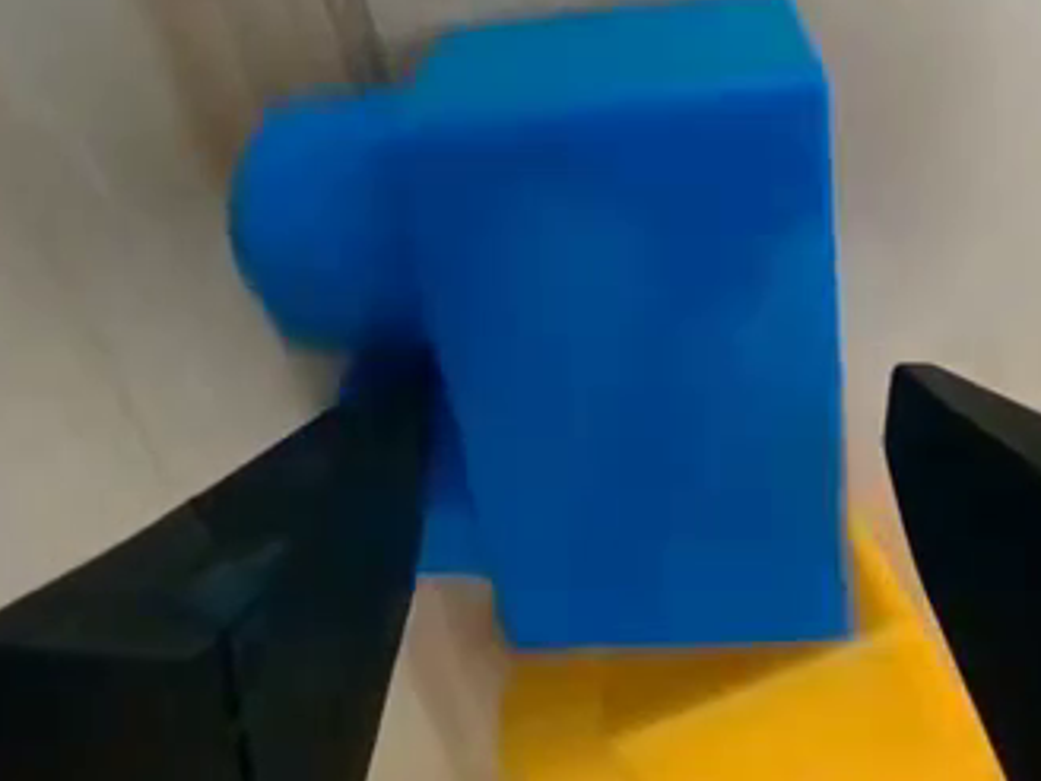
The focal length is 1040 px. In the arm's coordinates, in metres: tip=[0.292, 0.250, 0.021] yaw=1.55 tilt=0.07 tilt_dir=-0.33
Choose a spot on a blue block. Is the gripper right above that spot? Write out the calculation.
Blue block: pixel (617, 312)
Going straight down, the gripper lands at: (664, 424)
Gap right in the picture ≈ -0.005 m
Gap up in the picture ≈ 0.019 m
Picture right, in the arm's axes = (cos(yaw), sin(yaw)) = (cos(1.55), sin(1.55)) = (0.021, 1.000)
Picture up, in the arm's axes = (-sin(yaw), cos(yaw)) = (-1.000, 0.021)
Move = gap right × picture right + gap up × picture up = -0.005 × (0.021, 1.000) + 0.019 × (-1.000, 0.021) = (-0.019, -0.005) m
New position = tip + move = (0.292, 0.250) + (-0.019, -0.005) = (0.273, 0.245) m
Distance to move = √((-0.019)² + (-0.005)²) = 0.01965 m
Lined up (within 0.02 m)? 0.01965 < 0.02, so yes
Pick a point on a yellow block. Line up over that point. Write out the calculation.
Yellow block: pixel (731, 725)
Going straight down, the gripper lands at: (664, 424)
Gap right in the picture ≈ 0.010 m
Gap up in the picture ≈ -0.041 m
Picture right, in the arm's axes = (cos(yaw), sin(yaw)) = (cos(1.55), sin(1.55)) = (0.021, 1.000)
Picture up, in the arm's axes = (-sin(yaw), cos(yaw)) = (-1.000, 0.021)
Move = gap right × picture right + gap up × picture up = 0.010 × (0.021, 1.000) + (-0.041) × (-1.000, 0.021) = (0.041, 0.009) m
New position = tip + move = (0.292, 0.250) + (0.041, 0.009) = (0.333, 0.259) m
Distance to move = √(0.041² + 0.009²) = 0.042 m
Already lined up (within 0.02 m)? 0.042 ≥ 0.02, so no
